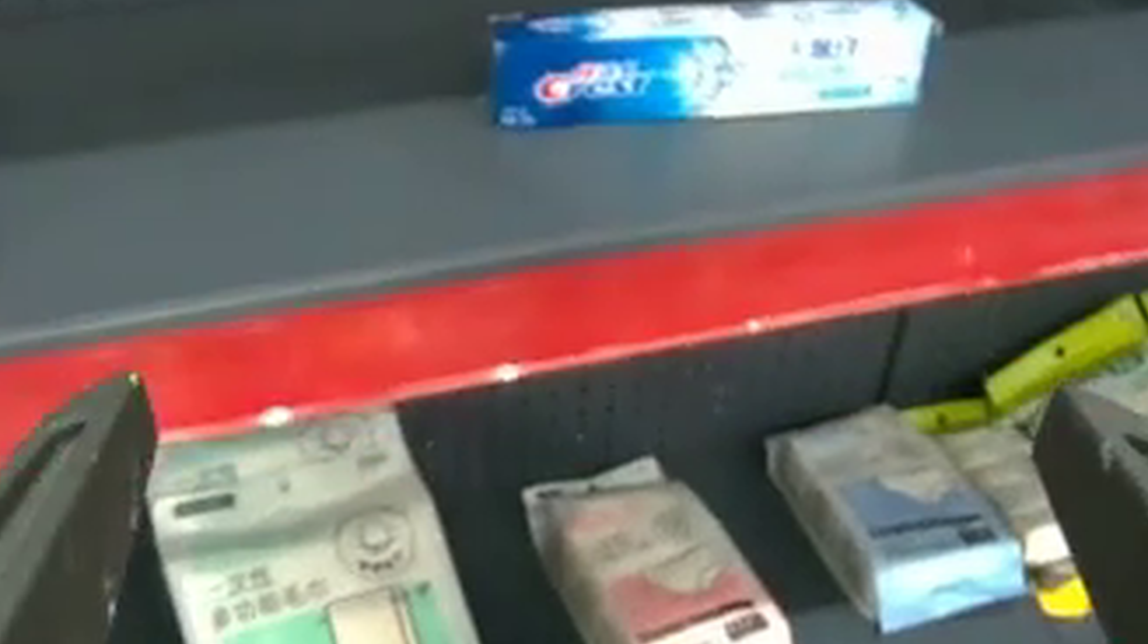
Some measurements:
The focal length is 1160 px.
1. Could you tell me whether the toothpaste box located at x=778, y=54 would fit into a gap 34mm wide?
no
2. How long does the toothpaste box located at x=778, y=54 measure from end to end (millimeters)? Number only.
202
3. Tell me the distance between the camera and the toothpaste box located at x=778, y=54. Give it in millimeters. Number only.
526
